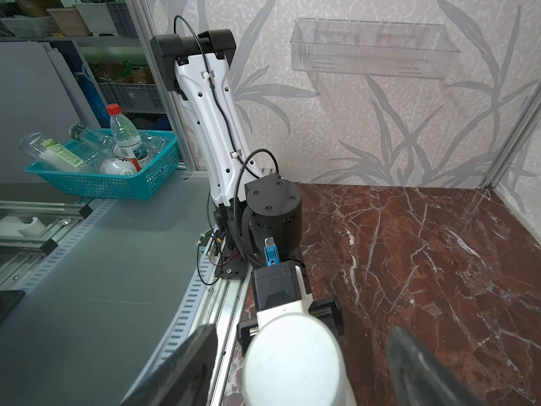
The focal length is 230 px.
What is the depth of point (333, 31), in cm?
55.7
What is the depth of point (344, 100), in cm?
66.1
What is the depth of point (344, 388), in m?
0.083
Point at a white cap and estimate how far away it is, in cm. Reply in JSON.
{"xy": [295, 371], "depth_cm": 8.5}
